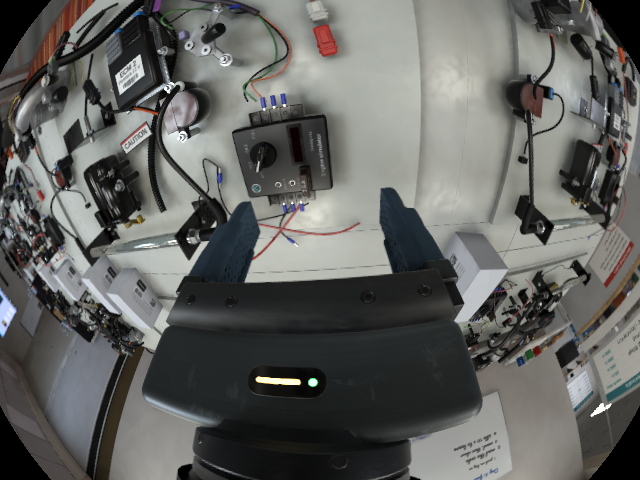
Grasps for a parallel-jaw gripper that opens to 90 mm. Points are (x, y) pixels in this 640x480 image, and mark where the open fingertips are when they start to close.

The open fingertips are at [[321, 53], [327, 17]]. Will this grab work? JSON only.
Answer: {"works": false, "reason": "finger_hits_object"}

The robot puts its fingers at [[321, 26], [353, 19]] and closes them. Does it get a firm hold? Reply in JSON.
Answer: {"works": false, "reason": "finger_hits_object"}

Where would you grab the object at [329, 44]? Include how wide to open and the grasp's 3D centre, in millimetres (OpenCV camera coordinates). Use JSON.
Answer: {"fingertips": [[308, 47], [341, 38]], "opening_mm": 44, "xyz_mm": [6, -244, 190]}

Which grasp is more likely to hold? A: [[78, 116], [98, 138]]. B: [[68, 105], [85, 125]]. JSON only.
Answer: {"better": "A", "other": "finger_hits_object"}

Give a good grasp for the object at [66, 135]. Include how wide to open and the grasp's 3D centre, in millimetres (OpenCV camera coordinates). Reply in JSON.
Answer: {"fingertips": [[80, 118], [88, 147]], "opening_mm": 66, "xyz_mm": [-447, -202, 195]}

